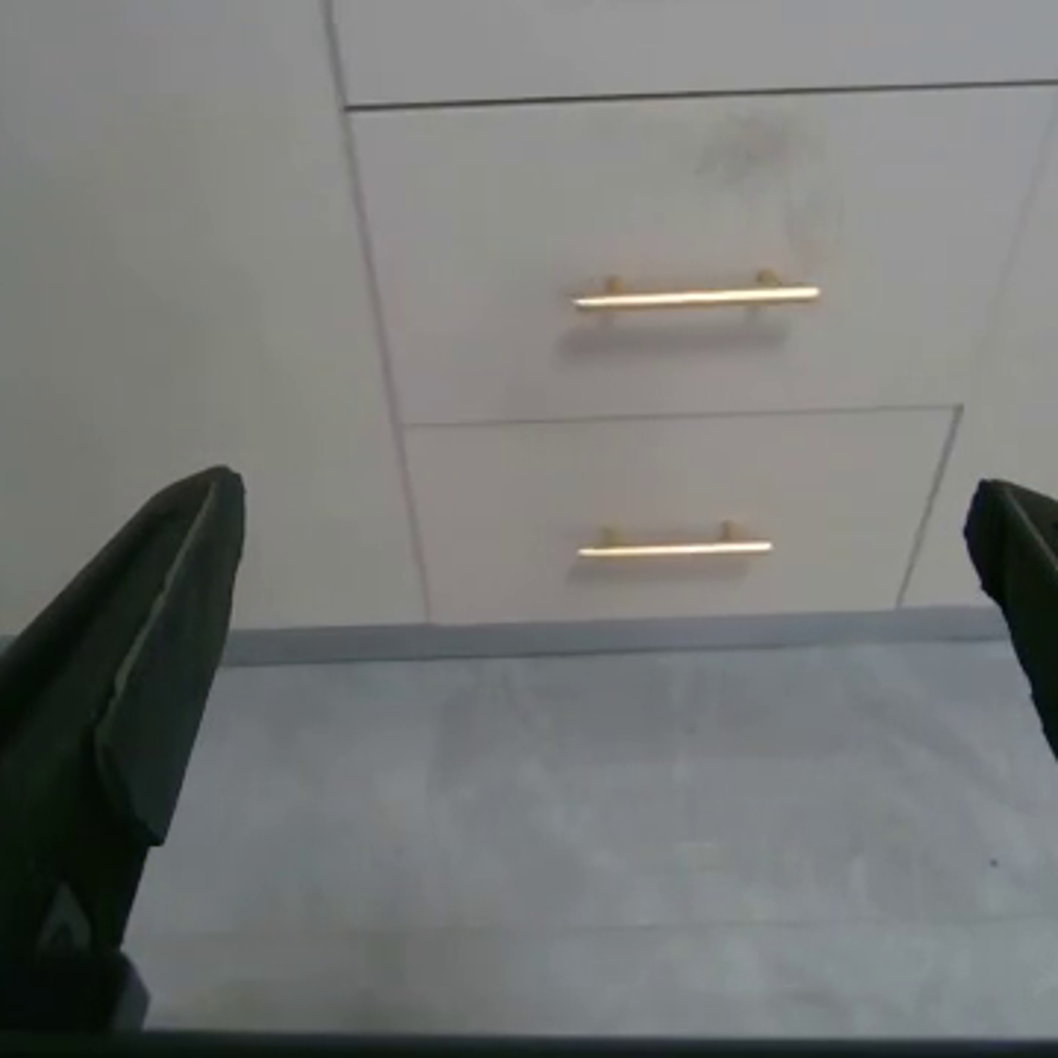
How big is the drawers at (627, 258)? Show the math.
Real size ≈ 38.6 cm
Endpoints: (377, 268), (1005, 245)
Size in pixels = √((1005 - 377)² + (268 - 245)²) = 628 px
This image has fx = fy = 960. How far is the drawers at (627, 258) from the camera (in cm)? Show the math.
Distance from the camera = focal length · real size / size in pixels = 960 · 38.6 / 628 = 59.0 cm
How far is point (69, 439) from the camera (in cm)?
67.5
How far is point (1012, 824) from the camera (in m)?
0.76
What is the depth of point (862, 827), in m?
0.76
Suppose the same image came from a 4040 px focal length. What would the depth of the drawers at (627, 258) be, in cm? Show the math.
Distance from the camera = focal length · real size / size in pixels = 4040 · 38.6 / 628 = 248.3 cm
